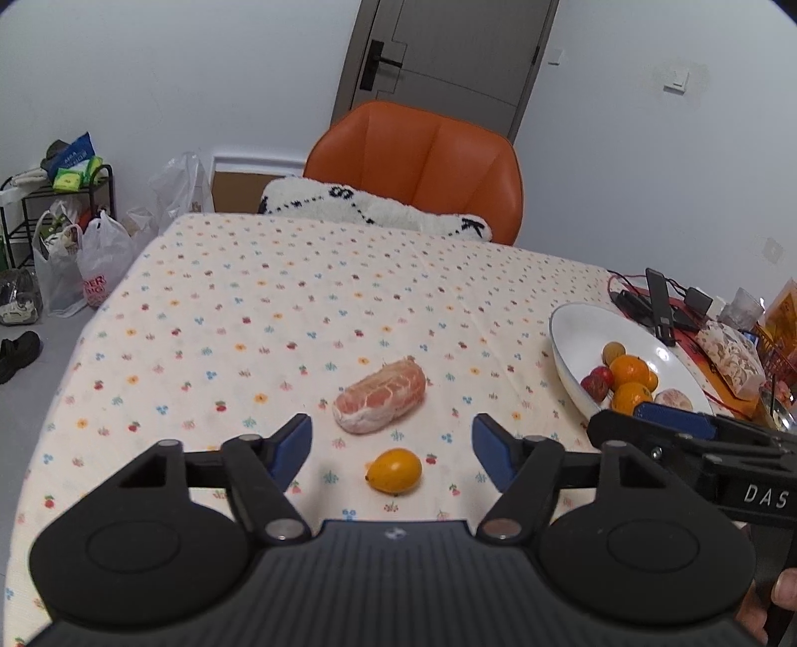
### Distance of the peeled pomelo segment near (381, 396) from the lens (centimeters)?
21.8 centimeters

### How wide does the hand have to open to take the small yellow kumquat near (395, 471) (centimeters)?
2.8 centimeters

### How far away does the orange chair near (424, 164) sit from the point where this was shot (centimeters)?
78.7 centimeters

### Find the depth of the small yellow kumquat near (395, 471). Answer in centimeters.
18.3 centimeters

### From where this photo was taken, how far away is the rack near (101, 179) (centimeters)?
114.0 centimeters

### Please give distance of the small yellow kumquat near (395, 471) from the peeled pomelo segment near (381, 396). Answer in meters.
0.049 meters

